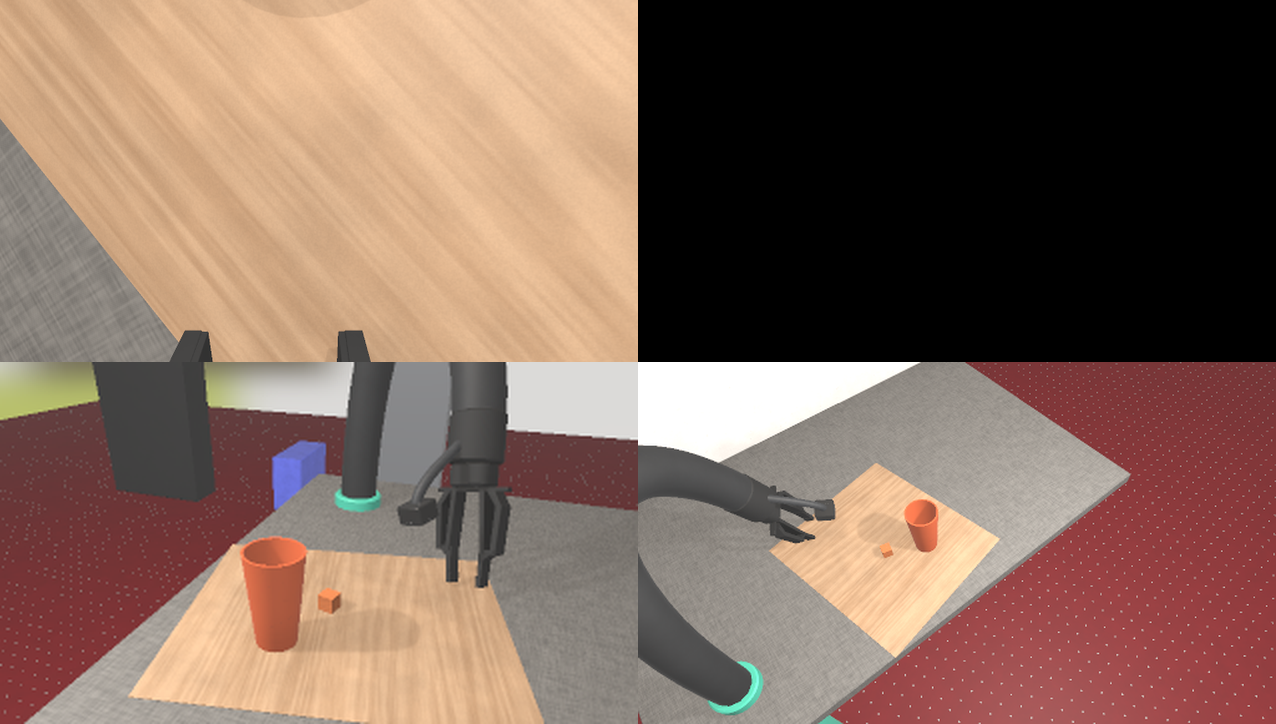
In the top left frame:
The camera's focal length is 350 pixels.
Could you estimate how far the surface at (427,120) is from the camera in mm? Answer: 100 mm
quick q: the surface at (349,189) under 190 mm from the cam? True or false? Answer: true
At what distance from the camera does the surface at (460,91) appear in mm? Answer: 97 mm
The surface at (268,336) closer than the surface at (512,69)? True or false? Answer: false
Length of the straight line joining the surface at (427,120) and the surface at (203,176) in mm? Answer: 74 mm
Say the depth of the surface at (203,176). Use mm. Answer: 119 mm
